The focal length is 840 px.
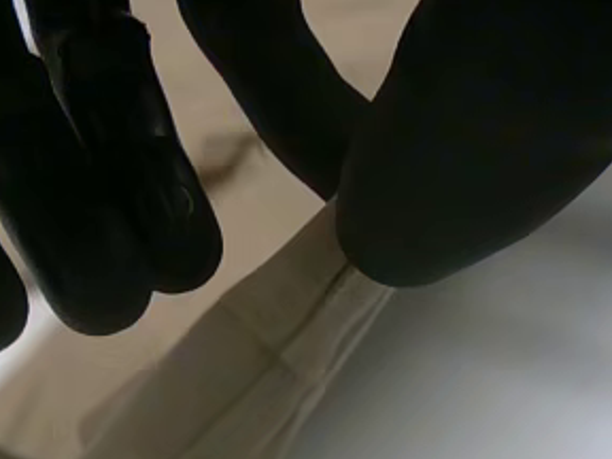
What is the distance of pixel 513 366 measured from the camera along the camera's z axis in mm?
299

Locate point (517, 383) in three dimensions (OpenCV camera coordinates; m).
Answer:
(0.072, 0.053, 0.294)

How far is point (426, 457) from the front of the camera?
28.2cm

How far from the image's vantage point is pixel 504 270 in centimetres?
32.8

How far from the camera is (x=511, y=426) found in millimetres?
283

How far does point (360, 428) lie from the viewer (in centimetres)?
29.6

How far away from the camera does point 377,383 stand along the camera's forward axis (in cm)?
30.7

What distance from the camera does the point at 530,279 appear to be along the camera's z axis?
32.2cm

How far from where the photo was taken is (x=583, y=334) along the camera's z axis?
0.301 meters

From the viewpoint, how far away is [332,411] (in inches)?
11.94

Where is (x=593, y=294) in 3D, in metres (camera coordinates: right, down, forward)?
(0.101, 0.024, 0.311)
